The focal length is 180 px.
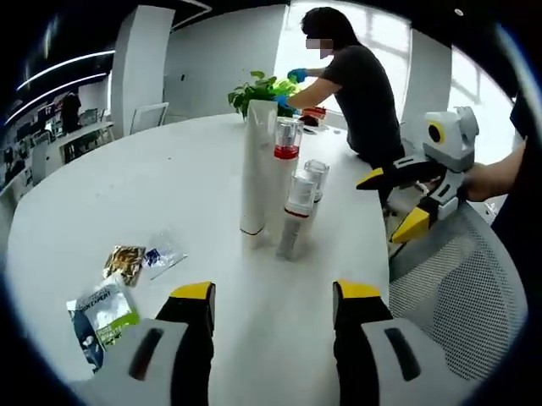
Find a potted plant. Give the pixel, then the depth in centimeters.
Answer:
(258,91), 78.8 centimeters

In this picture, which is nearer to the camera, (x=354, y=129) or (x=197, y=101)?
(x=354, y=129)

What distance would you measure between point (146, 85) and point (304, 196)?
3009 millimetres

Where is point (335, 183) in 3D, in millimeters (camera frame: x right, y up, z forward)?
(168, 54, 477)

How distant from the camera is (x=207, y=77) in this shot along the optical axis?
2265 mm

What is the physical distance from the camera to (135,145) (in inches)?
22.48

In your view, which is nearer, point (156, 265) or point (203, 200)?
point (156, 265)

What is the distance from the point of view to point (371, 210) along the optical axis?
0.38 metres

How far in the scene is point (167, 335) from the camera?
4.7 centimetres

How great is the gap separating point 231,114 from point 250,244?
1459mm

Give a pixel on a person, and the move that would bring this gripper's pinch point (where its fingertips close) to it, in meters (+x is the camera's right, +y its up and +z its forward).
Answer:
(360, 93), offset (0.341, 0.485, 0.434)

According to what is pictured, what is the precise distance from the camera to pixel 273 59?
1919 millimetres

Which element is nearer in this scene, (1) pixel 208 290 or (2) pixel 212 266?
(1) pixel 208 290

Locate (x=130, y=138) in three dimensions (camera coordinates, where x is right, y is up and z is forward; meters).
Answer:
(-0.754, 0.336, 0.663)

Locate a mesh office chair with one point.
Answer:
(457, 279)

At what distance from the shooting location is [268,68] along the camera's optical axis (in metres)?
2.01

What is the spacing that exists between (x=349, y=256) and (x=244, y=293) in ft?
0.55

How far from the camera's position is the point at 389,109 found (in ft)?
1.88

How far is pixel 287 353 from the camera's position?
0.13m

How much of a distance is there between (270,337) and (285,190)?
0.600 ft

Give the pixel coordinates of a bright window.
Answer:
[385, 38]
